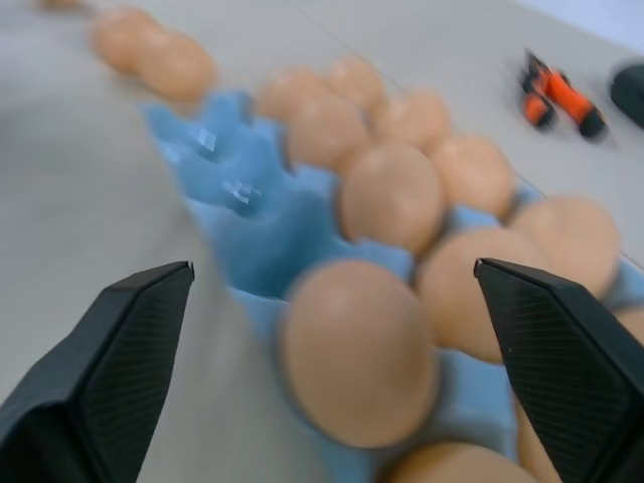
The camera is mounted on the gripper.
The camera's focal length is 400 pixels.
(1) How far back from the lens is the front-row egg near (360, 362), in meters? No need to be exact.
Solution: 0.10
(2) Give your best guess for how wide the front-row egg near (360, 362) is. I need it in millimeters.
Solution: 42
